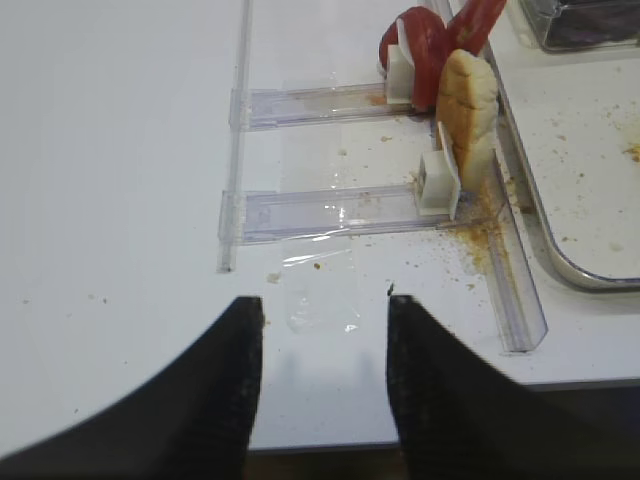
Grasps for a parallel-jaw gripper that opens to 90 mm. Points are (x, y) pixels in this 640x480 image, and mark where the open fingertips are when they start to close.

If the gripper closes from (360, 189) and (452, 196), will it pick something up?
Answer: No

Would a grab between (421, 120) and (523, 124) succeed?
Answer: Yes

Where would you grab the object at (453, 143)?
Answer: [[418, 120], [523, 116]]

